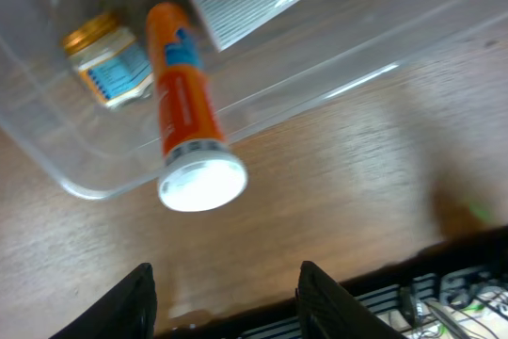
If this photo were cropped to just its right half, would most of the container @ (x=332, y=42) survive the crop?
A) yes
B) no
A

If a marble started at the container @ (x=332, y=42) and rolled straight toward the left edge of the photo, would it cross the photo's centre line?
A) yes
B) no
A

